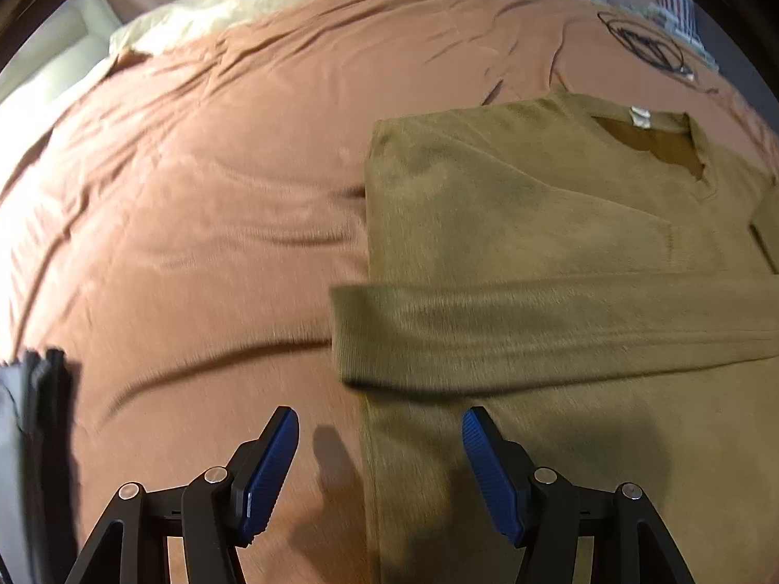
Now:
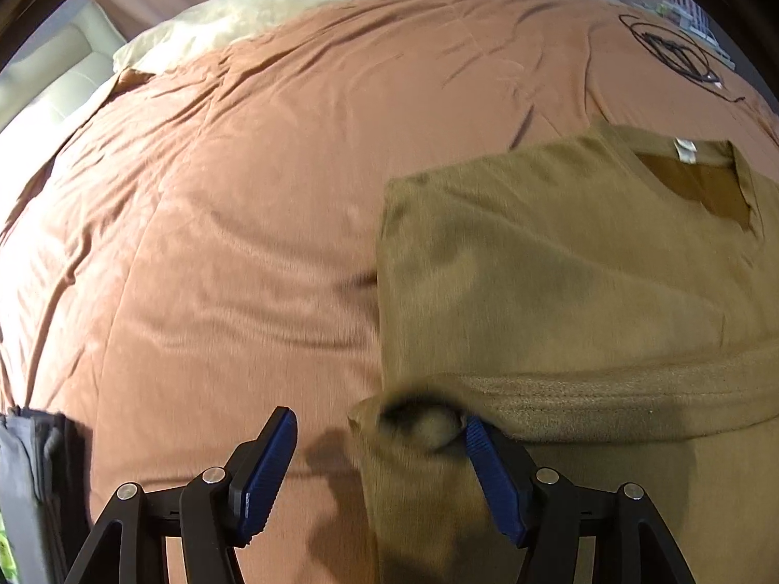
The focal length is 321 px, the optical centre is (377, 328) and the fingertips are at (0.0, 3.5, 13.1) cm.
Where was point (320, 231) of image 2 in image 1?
[315, 166]
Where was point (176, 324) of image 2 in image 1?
[179, 248]
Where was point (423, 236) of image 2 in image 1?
[403, 154]
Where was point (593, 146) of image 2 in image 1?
[550, 106]
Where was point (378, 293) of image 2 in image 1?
[366, 202]
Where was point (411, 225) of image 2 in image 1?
[394, 148]
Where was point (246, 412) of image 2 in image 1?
[244, 306]
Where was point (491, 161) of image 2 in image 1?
[460, 112]
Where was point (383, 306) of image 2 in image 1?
[370, 209]
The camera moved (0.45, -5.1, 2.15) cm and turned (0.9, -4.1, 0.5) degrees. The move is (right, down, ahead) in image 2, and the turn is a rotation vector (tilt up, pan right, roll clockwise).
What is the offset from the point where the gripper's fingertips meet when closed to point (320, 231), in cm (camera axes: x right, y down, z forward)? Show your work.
Same point in image 1: (315, 166)
Lens distortion: too large to triangulate
Depth by eye ~ 18.0 cm
Right of the camera ~ -3.3 cm
Down from the camera ~ -5.7 cm
Offset = (right, down, depth) - fingertips = (-3.3, -5.7, 18.0) - (0.0, 3.5, 13.1) = (-3.3, -9.2, 4.9) cm
Between the fingers? no
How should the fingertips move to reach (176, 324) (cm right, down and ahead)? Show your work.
Same point in image 1: (179, 248)
Lens distortion: too large to triangulate
Depth by eye ~ 18.5 cm
Right of the camera ~ -13.4 cm
Down from the camera ~ -0.3 cm
Offset = (right, down, depth) - fingertips = (-13.4, -0.3, 18.5) - (0.0, 3.5, 13.1) = (-13.4, -3.8, 5.4) cm
Between the fingers? no
